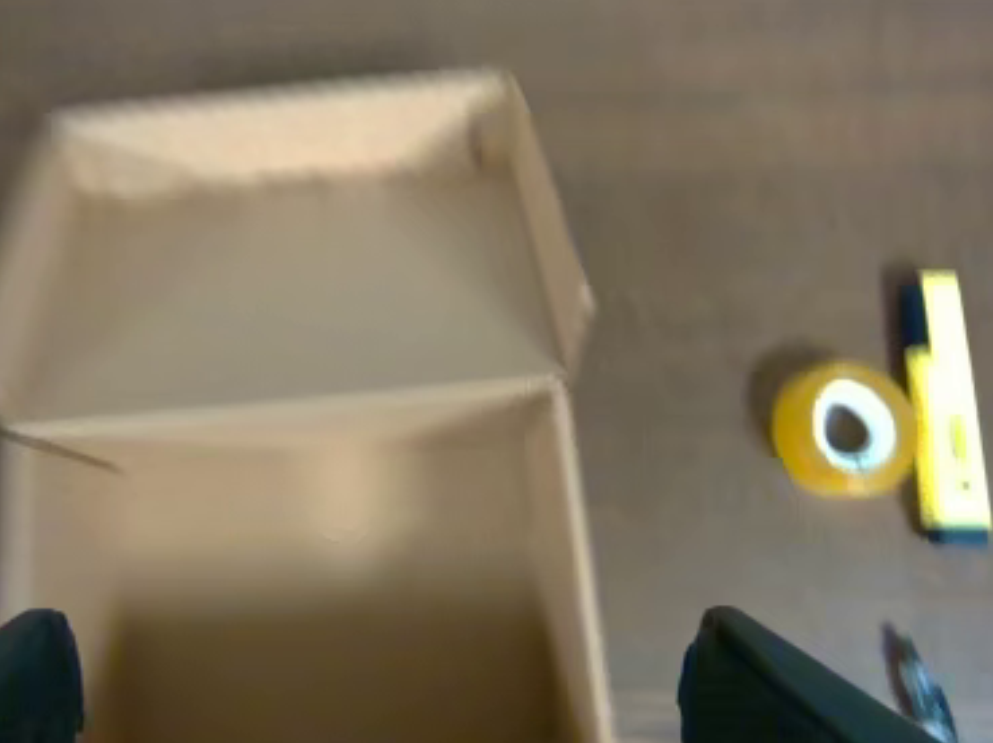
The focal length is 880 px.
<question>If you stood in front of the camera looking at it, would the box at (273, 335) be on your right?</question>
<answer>yes</answer>
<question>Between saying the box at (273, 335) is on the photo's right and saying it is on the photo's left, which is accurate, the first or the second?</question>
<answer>the second</answer>
